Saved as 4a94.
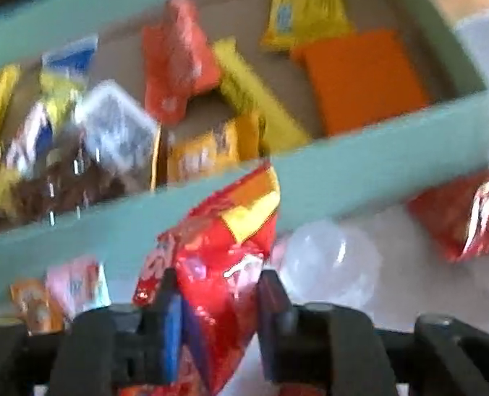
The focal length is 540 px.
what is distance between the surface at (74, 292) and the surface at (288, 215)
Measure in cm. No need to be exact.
I get 11 centimeters.
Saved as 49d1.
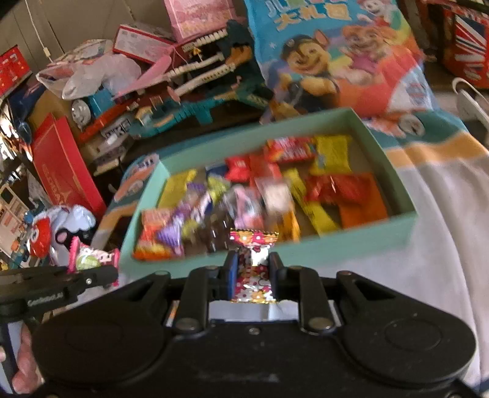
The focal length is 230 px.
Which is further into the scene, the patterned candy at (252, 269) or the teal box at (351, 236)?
The teal box sits farther back.
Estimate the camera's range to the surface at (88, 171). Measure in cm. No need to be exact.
63 centimeters or so.
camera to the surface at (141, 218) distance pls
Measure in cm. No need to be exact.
It's roughly 34 centimeters from the lens.
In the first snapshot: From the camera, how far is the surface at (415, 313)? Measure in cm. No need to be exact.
23 centimeters from the camera.
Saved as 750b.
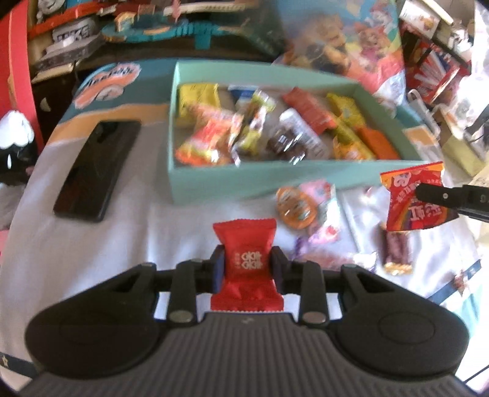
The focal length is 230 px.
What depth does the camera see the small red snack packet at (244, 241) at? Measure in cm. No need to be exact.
14 centimeters.
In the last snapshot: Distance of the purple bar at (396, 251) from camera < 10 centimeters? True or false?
False.
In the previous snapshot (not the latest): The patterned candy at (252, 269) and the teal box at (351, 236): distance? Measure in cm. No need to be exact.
Approximately 12 centimeters.
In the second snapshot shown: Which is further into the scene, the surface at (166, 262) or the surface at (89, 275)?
It's the surface at (166, 262).
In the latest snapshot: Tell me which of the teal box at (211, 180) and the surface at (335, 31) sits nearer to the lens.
The teal box at (211, 180) is nearer.
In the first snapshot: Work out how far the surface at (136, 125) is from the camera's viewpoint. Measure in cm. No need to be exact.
33 centimeters, roughly.
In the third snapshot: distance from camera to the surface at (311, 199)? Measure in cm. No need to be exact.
I'd estimate 24 centimeters.
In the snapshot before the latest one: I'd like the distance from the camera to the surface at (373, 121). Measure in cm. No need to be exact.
Close to 38 centimeters.
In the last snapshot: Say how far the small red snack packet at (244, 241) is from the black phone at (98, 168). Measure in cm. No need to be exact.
Around 21 centimeters, point to point.
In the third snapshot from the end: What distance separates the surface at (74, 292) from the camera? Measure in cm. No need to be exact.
Looks like 25 centimeters.
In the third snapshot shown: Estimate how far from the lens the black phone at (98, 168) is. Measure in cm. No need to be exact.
Roughly 24 centimeters from the viewpoint.
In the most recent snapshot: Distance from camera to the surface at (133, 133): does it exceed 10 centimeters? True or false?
True.
